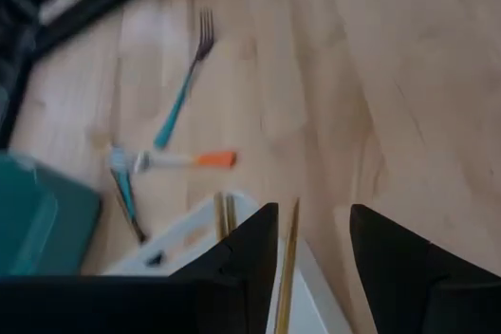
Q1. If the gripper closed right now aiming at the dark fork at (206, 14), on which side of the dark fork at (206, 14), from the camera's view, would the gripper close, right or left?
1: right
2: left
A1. 1

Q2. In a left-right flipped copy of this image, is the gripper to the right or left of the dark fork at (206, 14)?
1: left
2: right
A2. 1

